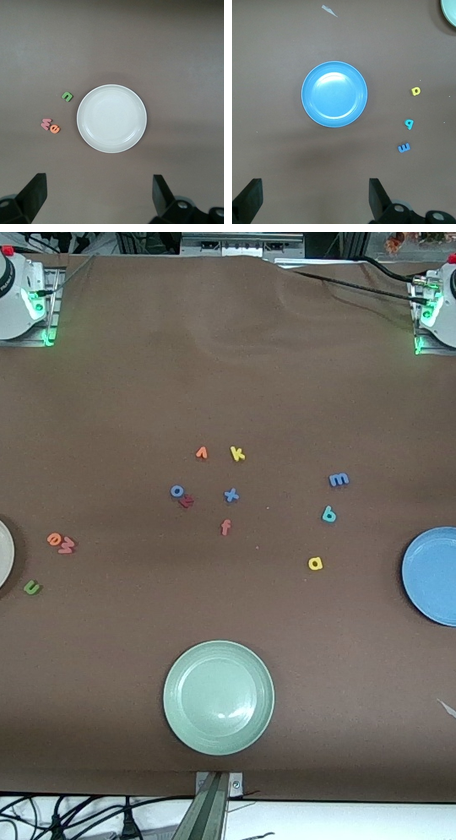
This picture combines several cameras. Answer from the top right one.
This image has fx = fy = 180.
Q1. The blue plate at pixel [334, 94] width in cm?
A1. 20.0cm.

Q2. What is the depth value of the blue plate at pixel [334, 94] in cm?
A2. 55.9cm.

